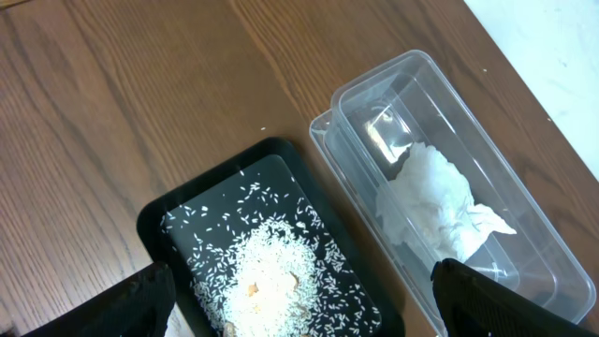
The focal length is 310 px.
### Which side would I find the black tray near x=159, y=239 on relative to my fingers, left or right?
left

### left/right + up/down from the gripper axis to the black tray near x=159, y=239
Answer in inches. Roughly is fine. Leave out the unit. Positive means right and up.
[-6, -6]

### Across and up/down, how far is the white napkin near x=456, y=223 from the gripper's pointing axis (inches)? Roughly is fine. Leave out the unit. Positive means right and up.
[7, -6]

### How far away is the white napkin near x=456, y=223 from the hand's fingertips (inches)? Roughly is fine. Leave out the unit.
13

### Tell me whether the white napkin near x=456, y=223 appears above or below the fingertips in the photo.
above

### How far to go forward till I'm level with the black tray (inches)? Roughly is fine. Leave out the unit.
8

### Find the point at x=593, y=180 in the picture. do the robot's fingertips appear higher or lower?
lower

